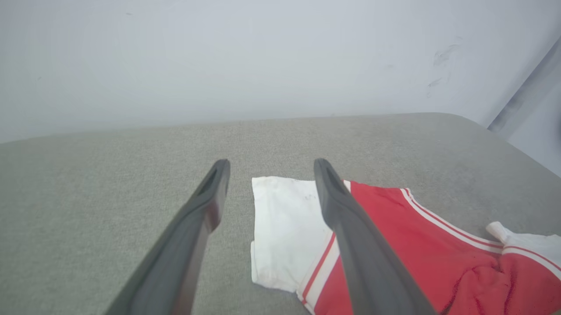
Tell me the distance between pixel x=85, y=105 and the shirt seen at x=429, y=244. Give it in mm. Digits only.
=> 688
